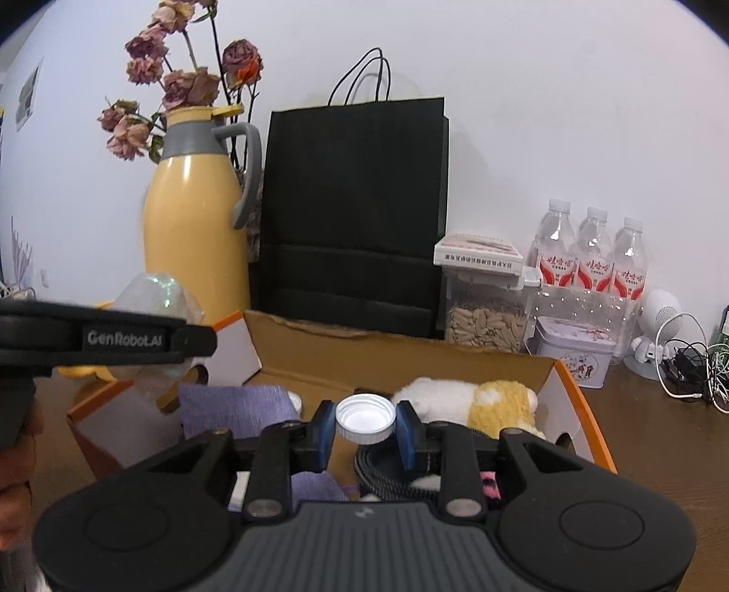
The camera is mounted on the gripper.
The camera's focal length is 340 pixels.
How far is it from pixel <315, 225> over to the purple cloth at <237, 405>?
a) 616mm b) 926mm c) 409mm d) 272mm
d
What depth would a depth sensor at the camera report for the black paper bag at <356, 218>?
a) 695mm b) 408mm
b
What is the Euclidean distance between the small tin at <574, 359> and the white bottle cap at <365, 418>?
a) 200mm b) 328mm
b
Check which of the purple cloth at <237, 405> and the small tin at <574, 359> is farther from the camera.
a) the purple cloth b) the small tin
b
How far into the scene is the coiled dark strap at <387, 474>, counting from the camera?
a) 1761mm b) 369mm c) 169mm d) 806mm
c
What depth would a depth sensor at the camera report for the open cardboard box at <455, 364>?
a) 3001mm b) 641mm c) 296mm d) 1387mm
c
